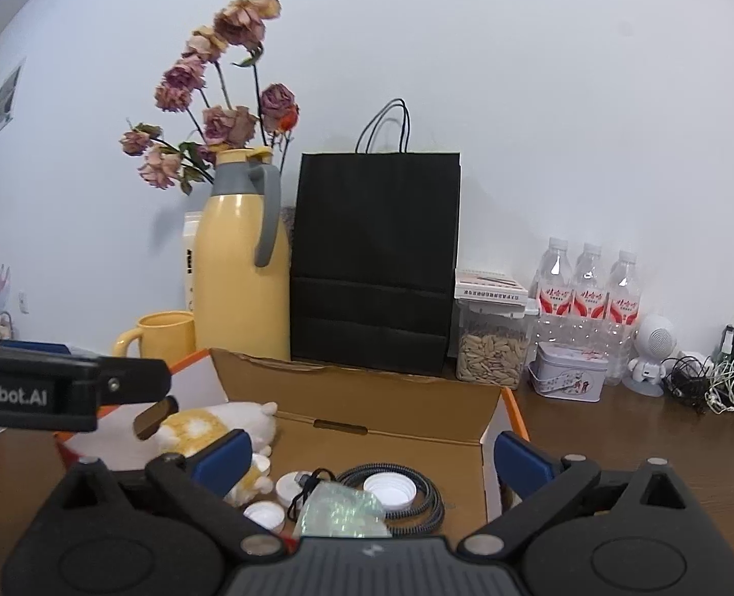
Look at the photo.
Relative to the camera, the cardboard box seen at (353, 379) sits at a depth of 37.4 centimeters.
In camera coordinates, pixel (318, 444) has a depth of 35.4 centimeters.
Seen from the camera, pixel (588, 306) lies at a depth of 52.8 centimeters.
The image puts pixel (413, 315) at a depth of 54.7 centimeters.
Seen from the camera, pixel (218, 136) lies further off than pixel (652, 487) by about 42.3 centimeters.
